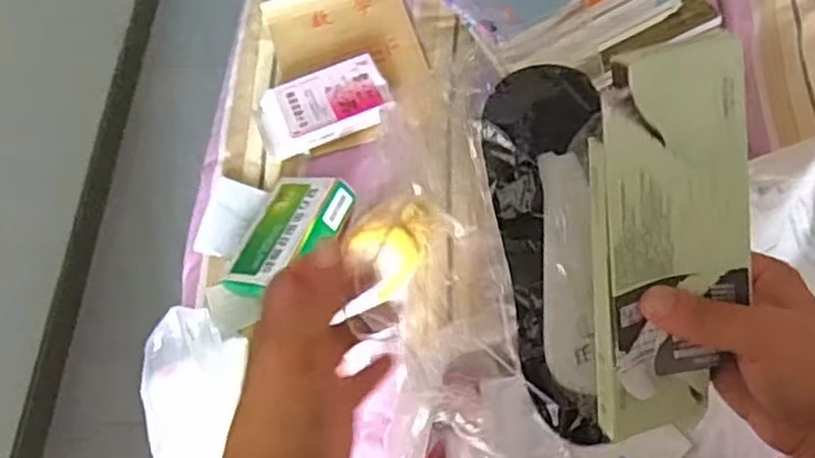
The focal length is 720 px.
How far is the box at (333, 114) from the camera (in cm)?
92.9
